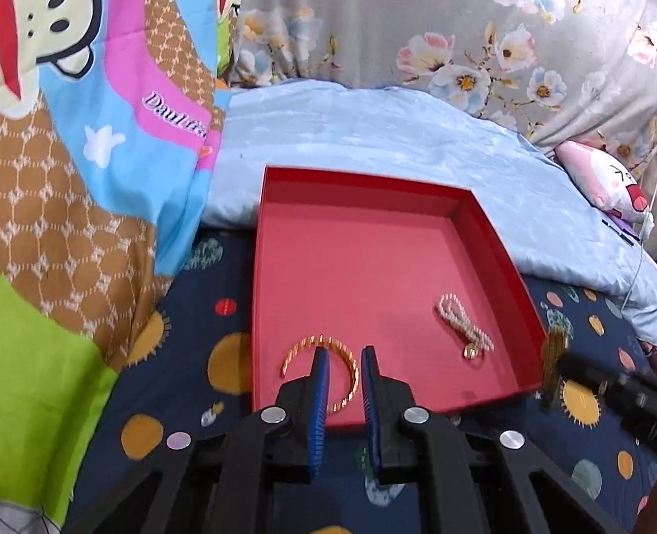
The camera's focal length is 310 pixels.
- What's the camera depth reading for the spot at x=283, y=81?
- 0.909 m
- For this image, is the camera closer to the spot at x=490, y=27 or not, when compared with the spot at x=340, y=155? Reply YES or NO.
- NO
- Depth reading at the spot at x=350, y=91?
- 0.898 m
